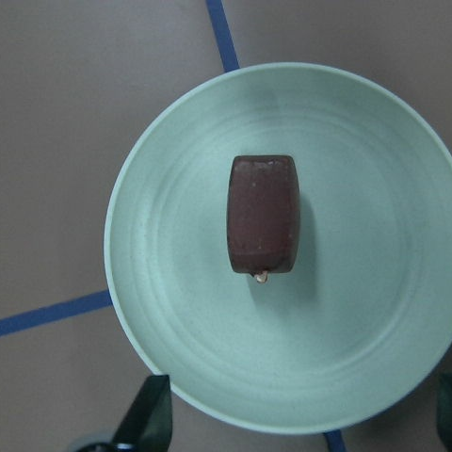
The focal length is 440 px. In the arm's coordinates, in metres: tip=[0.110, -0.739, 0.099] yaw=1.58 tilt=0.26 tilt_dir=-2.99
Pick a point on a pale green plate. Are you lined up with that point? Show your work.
Pale green plate: at (312, 350)
Where the gripper would land: (295, 353)
Gap right in the image ≈ 0.010 m
Gap up in the image ≈ 0.001 m
Image right, in the arm's axes = (cos(yaw), sin(yaw)) = (cos(1.58), sin(1.58)) = (-0.009, 1.000)
Image up, in the arm's axes = (-sin(yaw), cos(yaw)) = (-1.000, -0.009)
Move = gap right × image right + gap up × image up = 0.010 × (-0.009, 1.000) + 0.001 × (-1.000, -0.009) = (-0.001, 0.010) m
Goal = tip + move = (0.110, -0.739) + (-0.001, 0.010) = (0.109, -0.729) m
Distance to move = √((-0.001)² + 0.010²) = 0.010 m
Lined up (within 0.02 m)? 0.010 < 0.02, so yes
